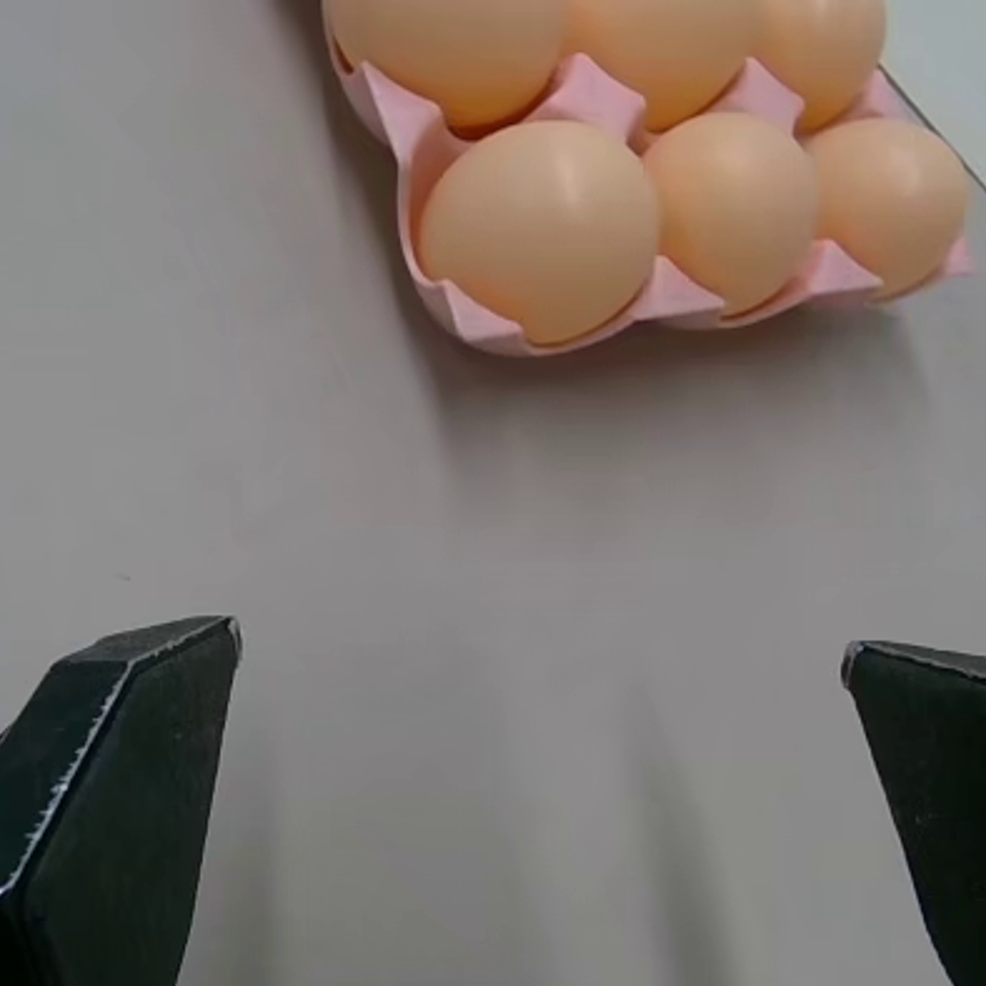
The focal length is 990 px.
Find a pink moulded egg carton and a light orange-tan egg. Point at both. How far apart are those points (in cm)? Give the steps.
Pink moulded egg carton: pixel (409, 123), depth ~ 17.8 cm
Light orange-tan egg: pixel (731, 176), depth ~ 18.7 cm
Gap across the image ~ 6.1 cm
Depth gap = 18.7 - 17.8 = 0.9 cm
Total distance = sqrt(gap across the image**2 + depth gap**2) = sqrt(6.1**2 + 0.9**2) = 6.2 cm
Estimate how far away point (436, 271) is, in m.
0.179
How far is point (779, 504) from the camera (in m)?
0.212
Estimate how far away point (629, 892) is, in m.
0.167
